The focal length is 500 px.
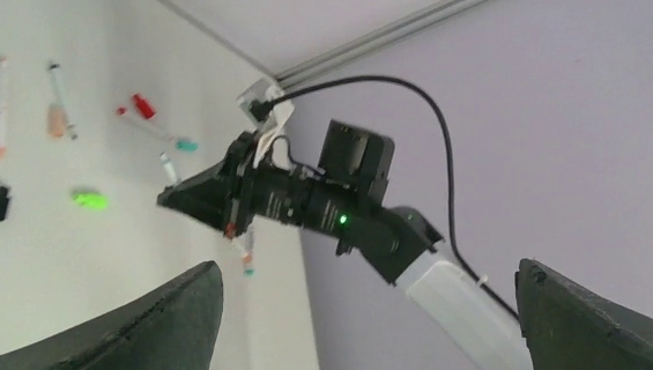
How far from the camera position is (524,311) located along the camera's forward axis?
0.443 feet

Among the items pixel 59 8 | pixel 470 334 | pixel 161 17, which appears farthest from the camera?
pixel 161 17

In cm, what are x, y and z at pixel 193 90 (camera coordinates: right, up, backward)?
(-20.4, 14.5, -80.3)

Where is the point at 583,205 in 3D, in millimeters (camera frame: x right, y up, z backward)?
(416, -32, -766)

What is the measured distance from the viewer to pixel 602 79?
790mm

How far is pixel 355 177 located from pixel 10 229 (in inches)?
13.01

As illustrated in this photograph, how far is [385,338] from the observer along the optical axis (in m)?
0.882

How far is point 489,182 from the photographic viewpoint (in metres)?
0.849

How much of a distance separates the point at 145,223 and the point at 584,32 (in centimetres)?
75.4

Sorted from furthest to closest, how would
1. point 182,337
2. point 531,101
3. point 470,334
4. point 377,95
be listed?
1. point 377,95
2. point 531,101
3. point 470,334
4. point 182,337

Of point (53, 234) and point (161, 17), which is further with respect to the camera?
point (161, 17)

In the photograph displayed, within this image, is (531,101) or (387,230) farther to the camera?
(531,101)

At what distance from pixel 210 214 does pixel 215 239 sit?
21.3 cm

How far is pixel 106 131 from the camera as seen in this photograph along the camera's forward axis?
63.1 cm

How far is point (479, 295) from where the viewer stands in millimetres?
445

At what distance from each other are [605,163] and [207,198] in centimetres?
61.9

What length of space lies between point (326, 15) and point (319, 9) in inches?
0.83

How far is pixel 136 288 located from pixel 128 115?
226 mm

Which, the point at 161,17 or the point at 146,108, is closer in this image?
the point at 146,108

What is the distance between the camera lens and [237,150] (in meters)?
0.489

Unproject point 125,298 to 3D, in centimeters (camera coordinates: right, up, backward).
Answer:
(-22.6, -13.0, -57.8)

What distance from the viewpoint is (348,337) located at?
36.01 inches

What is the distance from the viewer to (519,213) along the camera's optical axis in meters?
0.813
